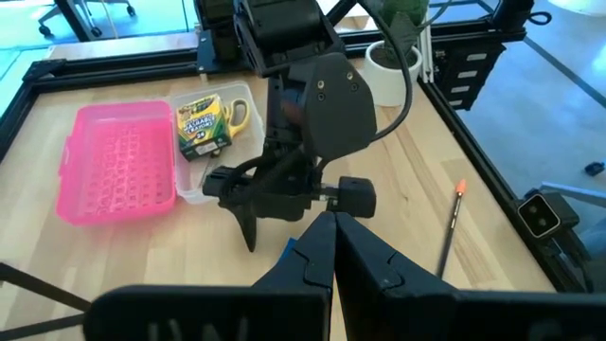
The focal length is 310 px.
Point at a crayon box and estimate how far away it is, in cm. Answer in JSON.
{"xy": [205, 124], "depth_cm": 46.8}
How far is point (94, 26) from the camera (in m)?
2.32
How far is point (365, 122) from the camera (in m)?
0.24
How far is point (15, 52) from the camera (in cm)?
222.2
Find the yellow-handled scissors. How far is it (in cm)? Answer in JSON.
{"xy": [239, 114], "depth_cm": 53.9}
